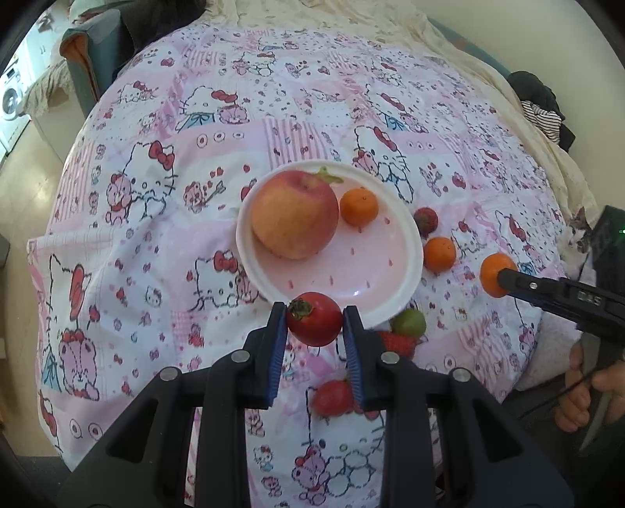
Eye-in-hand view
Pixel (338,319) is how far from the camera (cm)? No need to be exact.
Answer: Somewhere near 12 cm.
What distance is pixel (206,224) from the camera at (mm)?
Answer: It's roughly 218 mm from the lens.
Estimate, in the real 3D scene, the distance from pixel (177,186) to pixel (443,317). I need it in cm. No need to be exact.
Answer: Around 34 cm.
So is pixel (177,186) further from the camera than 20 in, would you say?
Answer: No.
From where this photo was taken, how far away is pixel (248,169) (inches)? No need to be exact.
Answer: About 10 in from the camera.
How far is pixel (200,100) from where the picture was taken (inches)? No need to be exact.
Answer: Somewhere near 11 in.
